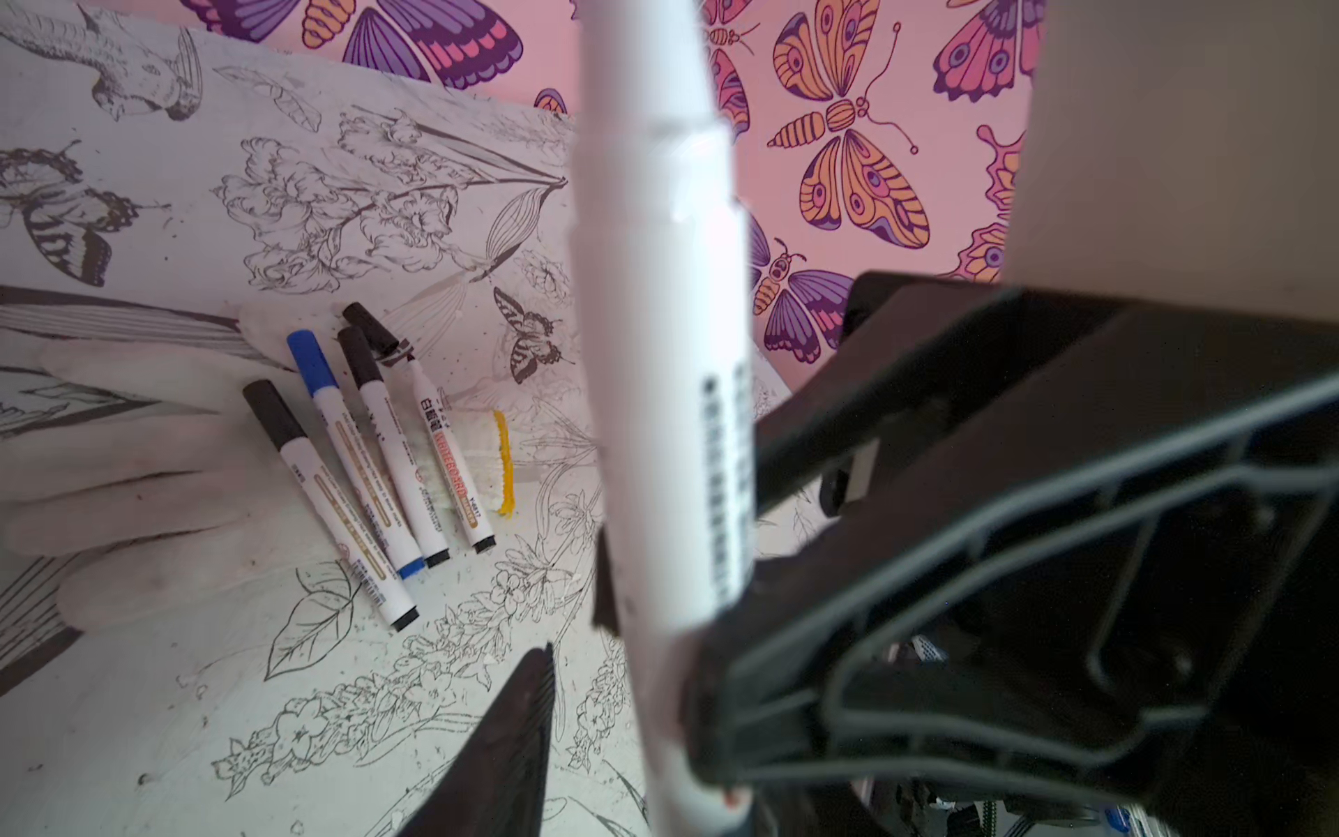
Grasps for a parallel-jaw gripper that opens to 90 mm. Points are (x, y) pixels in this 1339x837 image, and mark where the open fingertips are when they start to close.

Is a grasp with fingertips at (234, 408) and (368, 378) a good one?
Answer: No

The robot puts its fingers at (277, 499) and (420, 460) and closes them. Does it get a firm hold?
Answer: Yes

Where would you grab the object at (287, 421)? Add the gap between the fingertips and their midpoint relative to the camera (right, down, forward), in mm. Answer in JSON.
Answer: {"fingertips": [[261, 478], [422, 456]], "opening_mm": 74, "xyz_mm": [-158, 28, 251]}

